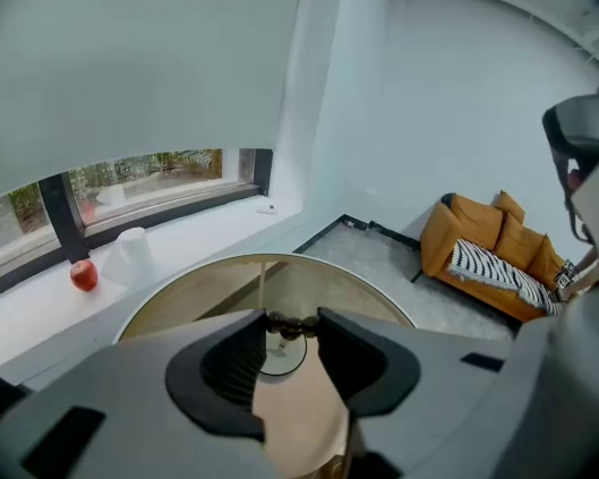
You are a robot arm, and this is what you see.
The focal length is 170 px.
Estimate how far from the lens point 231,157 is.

99.7 centimeters from the camera.

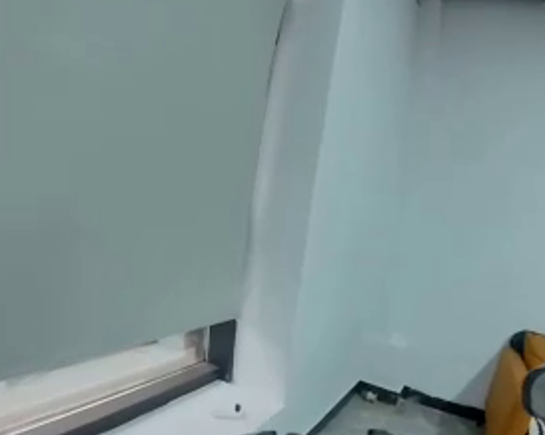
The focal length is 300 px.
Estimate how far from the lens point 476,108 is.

155.5 centimeters from the camera.

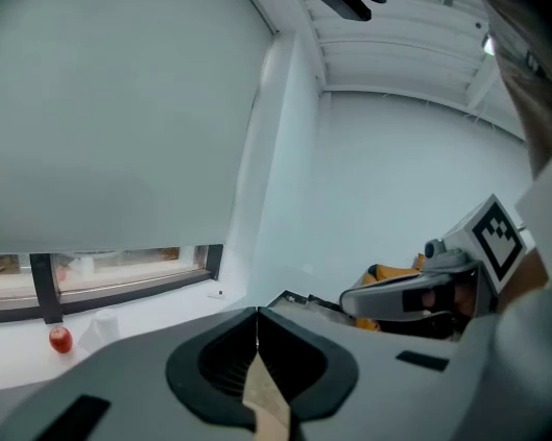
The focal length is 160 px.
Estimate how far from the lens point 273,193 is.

100.6 centimeters from the camera.

